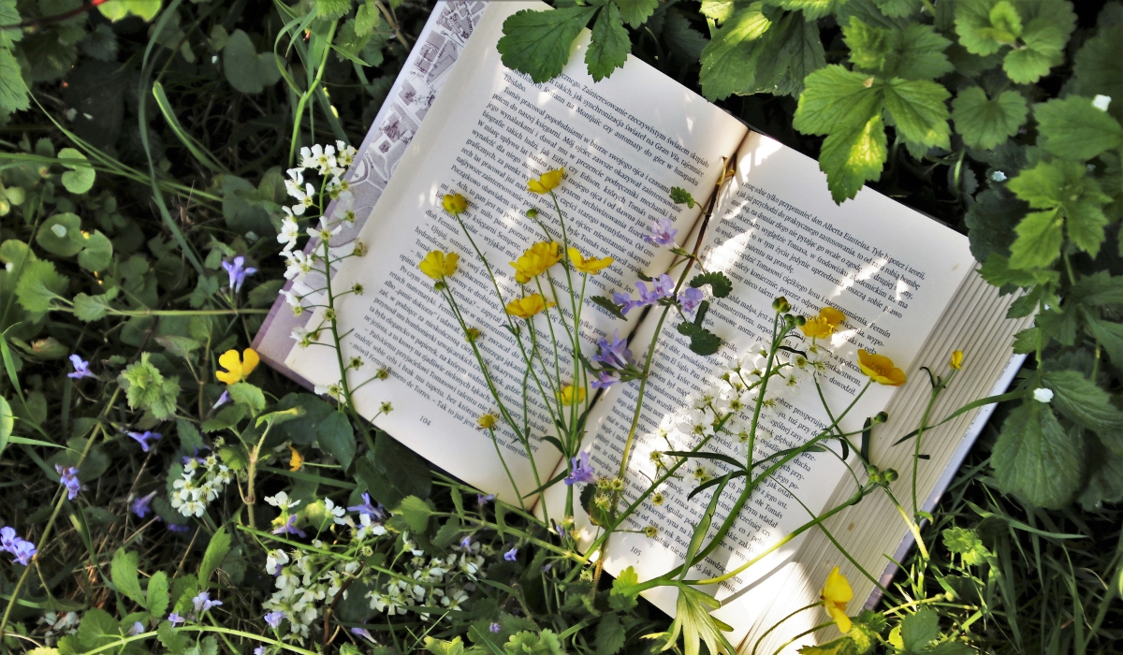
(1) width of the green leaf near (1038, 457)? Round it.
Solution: 0.04m
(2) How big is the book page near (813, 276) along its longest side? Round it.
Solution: 0.21m
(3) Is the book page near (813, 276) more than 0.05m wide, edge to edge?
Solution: yes
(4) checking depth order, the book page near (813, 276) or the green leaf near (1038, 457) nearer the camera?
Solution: the green leaf
